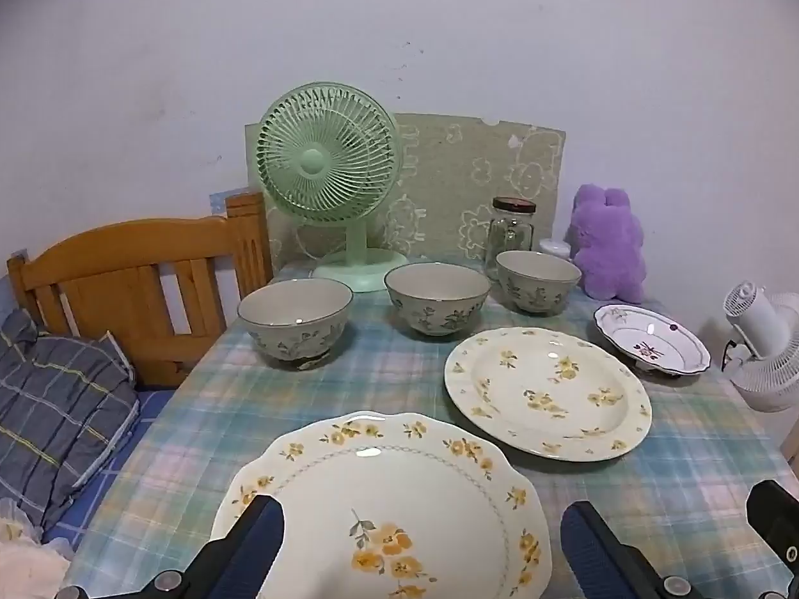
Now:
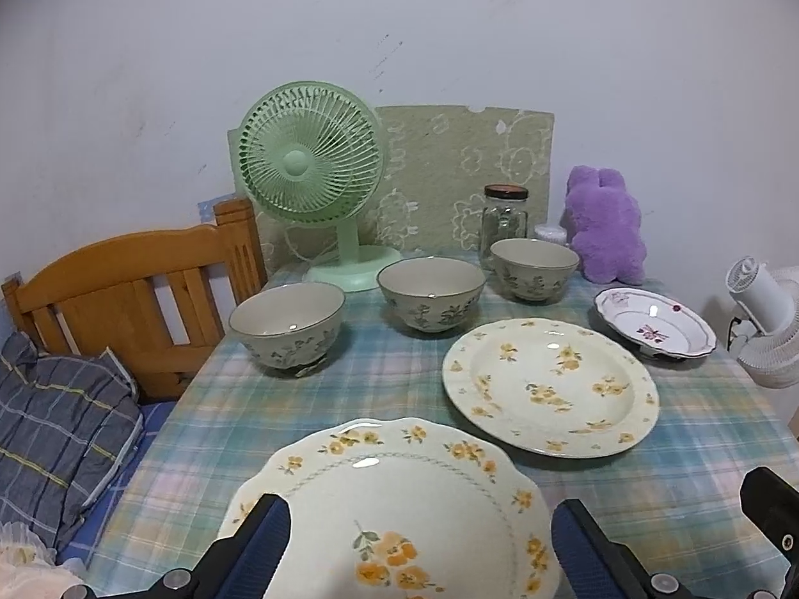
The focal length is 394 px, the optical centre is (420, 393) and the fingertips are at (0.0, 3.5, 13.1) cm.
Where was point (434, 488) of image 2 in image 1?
[431, 481]
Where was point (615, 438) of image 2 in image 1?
[608, 445]
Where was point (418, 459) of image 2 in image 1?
[417, 453]
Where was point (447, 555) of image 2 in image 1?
[441, 547]
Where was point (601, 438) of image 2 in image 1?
[595, 444]
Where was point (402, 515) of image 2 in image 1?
[399, 506]
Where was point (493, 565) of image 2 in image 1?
[486, 558]
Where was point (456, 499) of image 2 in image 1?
[452, 494]
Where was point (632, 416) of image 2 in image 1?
[626, 425]
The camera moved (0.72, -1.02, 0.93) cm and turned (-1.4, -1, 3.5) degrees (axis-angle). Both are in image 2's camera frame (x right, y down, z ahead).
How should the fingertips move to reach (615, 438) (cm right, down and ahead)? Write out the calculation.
Match in image 1: (608, 445)
Lens distortion: too large to triangulate
Depth ≈ 28.1 cm
Right of the camera ≈ 15.3 cm
Down from the camera ≈ 3.6 cm
From the fingertips = (right, down, depth) − fingertips = (15.3, 3.6, 28.1) − (0.0, 3.5, 13.1) = (15.3, 0.1, 15.0) cm
Is that point where the fingertips would close? no
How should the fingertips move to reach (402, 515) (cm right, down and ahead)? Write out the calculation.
Match in image 1: (399, 506)
Lens distortion: small
Corrected for the turn = (399, 506) rotated by (1.4, 1, -3.5) degrees = (413, 496)
Disparity in y = 496 − 515 = -19 px
Pixels from centre = 496 − 393 = 103 px
Depth = (focal length × move down − pixels from centre × move ahead) ÷ disparity = (394 × (-1.02) − 103 × 0.93) ÷ (-19) = (-401.88 − 95.79) ÷ (-19) = -497.67 ÷ (-19) = 26.2 cm
Right of the camera ≈ -1.2 cm
Down from the camera ≈ 8.4 cm
From the fingertips = (right, down, depth) − fingertips = (-1.2, 8.4, 26.2) − (0.0, 3.5, 13.1) = (-1.2, 4.9, 13.1) cm
Is that point where the fingertips would close? no
